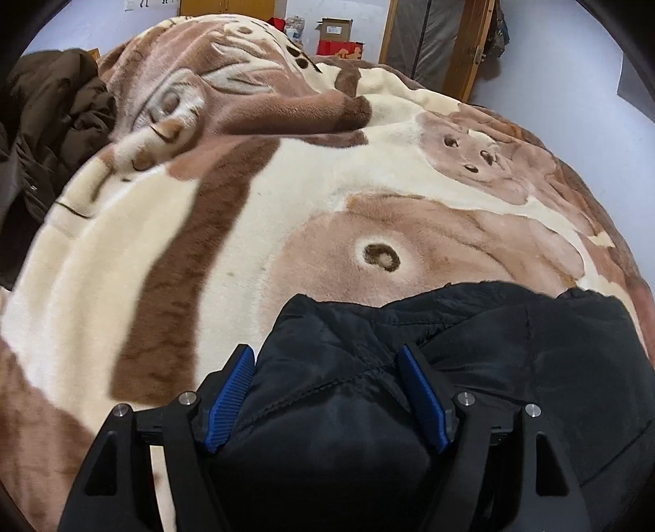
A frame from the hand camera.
Find the depth of the point at (315, 261).
A. 29.3 centimetres
B. 19.3 centimetres
C. 44.3 centimetres
B. 19.3 centimetres

Distance of the point at (293, 286) from camera < 30 centimetres?
A. Yes
B. No
A. Yes

Which lies at a shorter distance from the camera: the point at (277, 116) or the point at (312, 195)?
A. the point at (277, 116)
B. the point at (312, 195)
B. the point at (312, 195)

